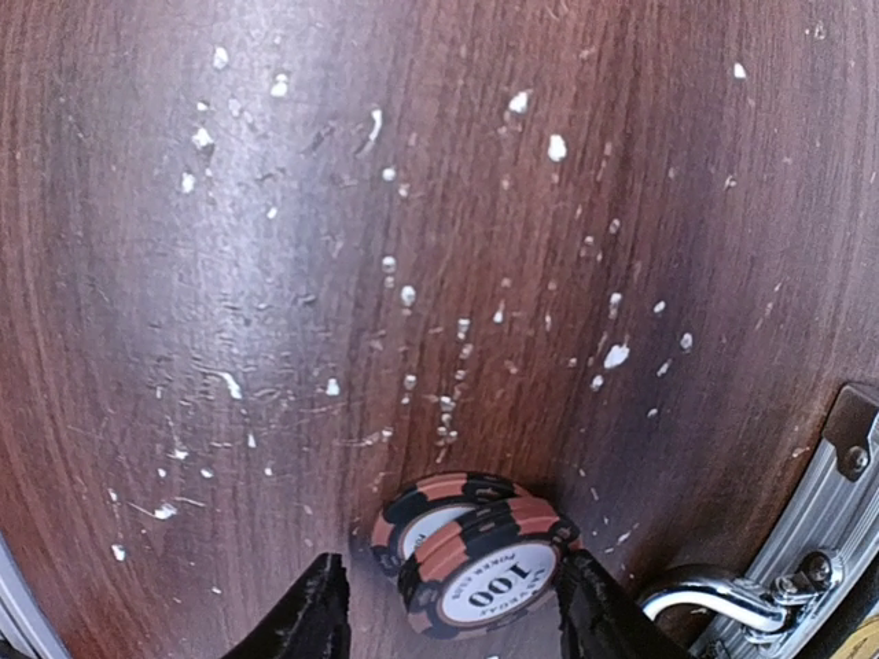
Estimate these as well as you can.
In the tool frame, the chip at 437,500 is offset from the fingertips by 0 centimetres left, 2 centimetres up and 1 centimetre forward.
